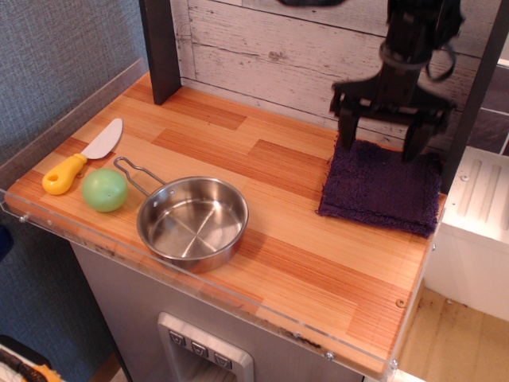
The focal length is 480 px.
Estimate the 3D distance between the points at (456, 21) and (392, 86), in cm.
6.6
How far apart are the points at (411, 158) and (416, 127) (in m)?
0.038
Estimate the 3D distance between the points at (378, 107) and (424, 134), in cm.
4.6
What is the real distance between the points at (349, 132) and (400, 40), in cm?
9.9
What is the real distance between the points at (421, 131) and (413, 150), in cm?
2.3
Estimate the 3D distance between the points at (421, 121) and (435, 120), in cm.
1.3
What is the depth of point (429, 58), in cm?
37.3
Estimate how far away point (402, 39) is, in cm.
36.4
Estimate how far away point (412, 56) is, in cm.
36.5
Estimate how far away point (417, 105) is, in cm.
40.6
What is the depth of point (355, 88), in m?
0.419
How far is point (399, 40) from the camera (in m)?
0.366
